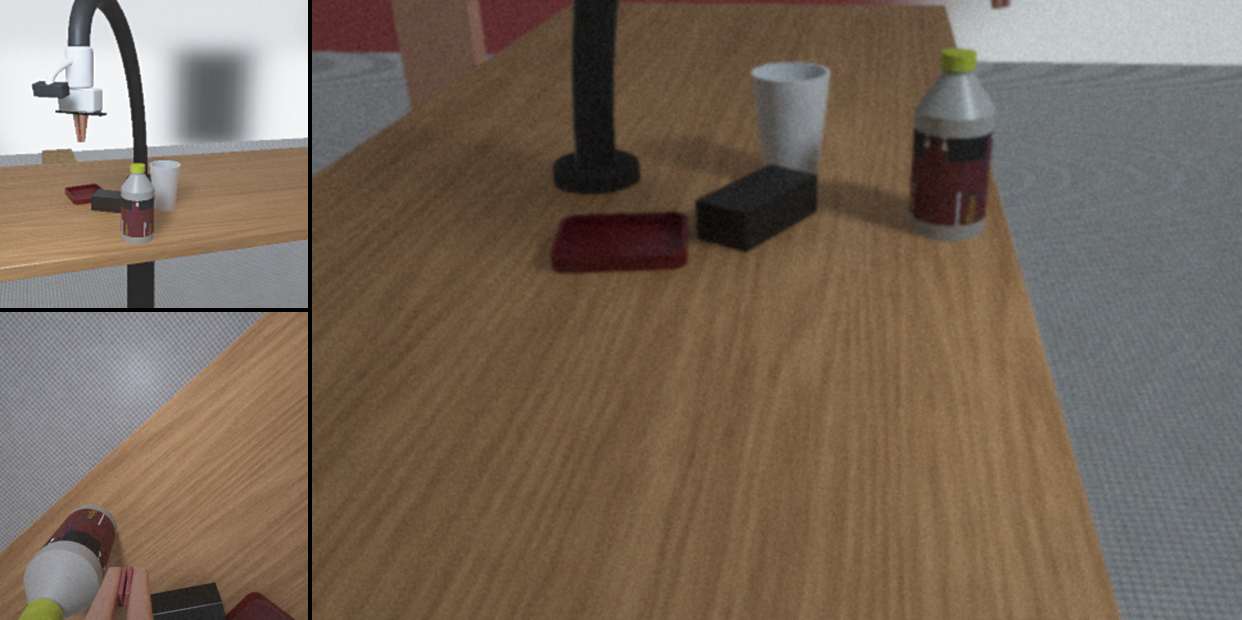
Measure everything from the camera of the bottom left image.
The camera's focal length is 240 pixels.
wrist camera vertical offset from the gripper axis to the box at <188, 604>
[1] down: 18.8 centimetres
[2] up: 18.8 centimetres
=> 1
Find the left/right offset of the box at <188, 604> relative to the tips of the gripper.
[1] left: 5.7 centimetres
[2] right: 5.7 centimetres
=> 2
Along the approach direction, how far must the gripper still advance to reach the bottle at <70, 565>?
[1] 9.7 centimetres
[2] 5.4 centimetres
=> 1
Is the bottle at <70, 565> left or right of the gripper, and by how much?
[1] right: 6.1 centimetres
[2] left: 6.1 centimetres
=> 2
